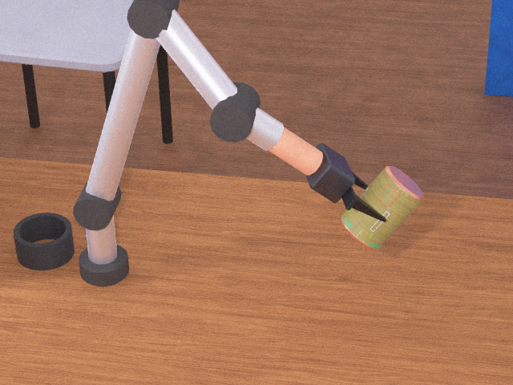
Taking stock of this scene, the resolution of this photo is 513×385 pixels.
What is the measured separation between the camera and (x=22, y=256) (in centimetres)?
224.0

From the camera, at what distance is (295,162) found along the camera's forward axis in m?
1.98

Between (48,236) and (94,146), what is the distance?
1.40 meters

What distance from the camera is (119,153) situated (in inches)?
81.49

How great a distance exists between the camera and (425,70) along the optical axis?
398.5 cm

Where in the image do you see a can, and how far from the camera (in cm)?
(386, 201), 201.9 cm

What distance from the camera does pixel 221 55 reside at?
4086 millimetres

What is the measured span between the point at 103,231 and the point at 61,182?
32.0cm

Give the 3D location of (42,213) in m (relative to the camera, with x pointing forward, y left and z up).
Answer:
(2.290, 0.355, -0.035)

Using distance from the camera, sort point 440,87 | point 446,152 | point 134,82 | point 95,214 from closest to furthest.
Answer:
point 134,82, point 95,214, point 446,152, point 440,87

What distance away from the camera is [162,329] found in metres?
2.12

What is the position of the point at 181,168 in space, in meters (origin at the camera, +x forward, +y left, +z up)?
(3.598, 0.195, 0.064)

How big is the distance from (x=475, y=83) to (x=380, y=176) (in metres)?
1.96

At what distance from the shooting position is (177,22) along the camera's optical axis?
1922 millimetres

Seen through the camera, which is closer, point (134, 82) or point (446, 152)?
point (134, 82)

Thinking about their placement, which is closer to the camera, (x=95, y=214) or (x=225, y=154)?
(x=95, y=214)

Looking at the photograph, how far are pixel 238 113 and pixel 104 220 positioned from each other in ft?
1.13

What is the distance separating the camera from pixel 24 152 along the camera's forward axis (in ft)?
12.05
